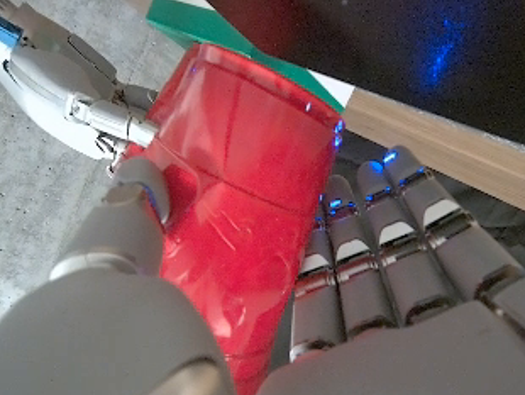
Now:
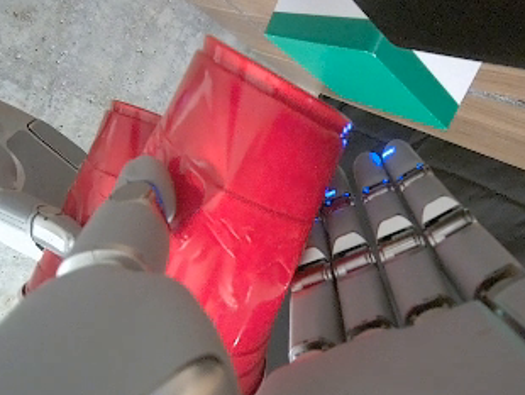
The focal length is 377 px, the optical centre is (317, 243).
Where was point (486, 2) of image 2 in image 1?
[318, 29]
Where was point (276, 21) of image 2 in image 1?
[157, 6]
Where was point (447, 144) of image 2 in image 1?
[355, 137]
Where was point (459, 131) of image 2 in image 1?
[363, 125]
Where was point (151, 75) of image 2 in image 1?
hidden
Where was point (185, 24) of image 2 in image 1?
out of view
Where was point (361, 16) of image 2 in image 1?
hidden
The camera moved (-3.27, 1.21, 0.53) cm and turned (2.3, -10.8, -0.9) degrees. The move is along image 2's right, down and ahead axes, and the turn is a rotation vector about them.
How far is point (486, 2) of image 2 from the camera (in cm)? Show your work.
In image 1: (318, 29)
Lens distortion: small, but non-square pixels can throw off triangulation
Depth by eye ~ 13.5 cm
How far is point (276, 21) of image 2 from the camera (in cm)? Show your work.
In image 1: (157, 6)
Lens distortion: small, but non-square pixels can throw off triangulation
Depth by eye ~ 34.1 cm
